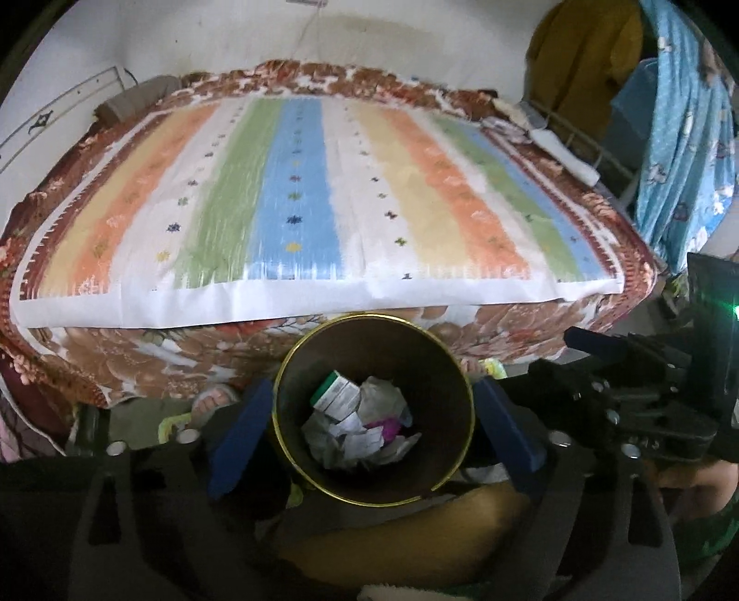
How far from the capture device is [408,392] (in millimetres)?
478

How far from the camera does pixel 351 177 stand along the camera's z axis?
18.77 inches

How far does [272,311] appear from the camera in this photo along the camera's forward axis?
32.6cm

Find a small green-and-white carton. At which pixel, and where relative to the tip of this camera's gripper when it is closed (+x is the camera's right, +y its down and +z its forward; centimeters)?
(336, 391), offset (-6.1, 10.8, 32.5)

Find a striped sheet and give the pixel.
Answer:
(295, 198)

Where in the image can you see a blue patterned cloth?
(683,138)

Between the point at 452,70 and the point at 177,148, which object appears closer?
the point at 177,148

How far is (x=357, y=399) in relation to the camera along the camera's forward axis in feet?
1.584

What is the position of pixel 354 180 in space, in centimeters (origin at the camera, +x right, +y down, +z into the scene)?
(-3.4, -22.5, 47.5)

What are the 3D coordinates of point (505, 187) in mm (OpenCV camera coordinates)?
(330, -297, 616)

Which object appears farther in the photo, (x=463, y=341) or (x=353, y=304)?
(x=463, y=341)

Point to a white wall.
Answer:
[369, 36]

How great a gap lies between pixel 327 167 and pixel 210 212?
23.8 cm

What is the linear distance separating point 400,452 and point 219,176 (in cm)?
58.3

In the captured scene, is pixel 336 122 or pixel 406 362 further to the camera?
pixel 336 122

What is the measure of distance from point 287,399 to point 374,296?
0.186 m

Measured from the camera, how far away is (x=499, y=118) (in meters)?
1.022

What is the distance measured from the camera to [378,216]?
416 millimetres

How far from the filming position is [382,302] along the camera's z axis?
37.2 centimetres

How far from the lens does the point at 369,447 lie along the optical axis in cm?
43.4

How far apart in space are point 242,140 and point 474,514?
798mm

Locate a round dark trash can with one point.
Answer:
[369, 340]

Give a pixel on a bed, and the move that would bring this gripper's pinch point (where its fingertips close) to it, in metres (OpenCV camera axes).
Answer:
(138, 364), offset (-0.417, 0.070, 0.234)
